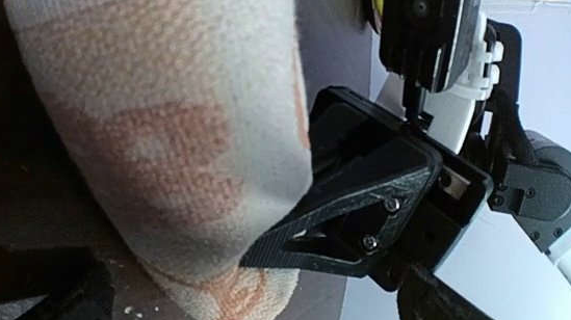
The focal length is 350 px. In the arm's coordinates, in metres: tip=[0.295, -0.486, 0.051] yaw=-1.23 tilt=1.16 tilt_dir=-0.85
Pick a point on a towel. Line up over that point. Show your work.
Towel: at (154, 30)
Spot straight below the gripper: (219, 280)
Gap right in the picture ≈ -0.037 m
Gap up in the picture ≈ 0.068 m
Picture right, in the arm's axes = (cos(yaw), sin(yaw)) = (cos(-1.23), sin(-1.23)) = (0.334, -0.942)
Picture up, in the arm's axes = (-sin(yaw), cos(yaw)) = (0.942, 0.334)
Move = gap right · picture right + gap up · picture up = -0.037 · (0.334, -0.942) + 0.068 · (0.942, 0.334) = (0.052, 0.058) m
Goal = tip + move = (0.295, -0.486) + (0.052, 0.058) = (0.347, -0.428) m
Length of the move = √(0.052² + 0.058²) = 0.078 m
Already lined up (within 0.02 m)? 0.078 ≥ 0.02, so no
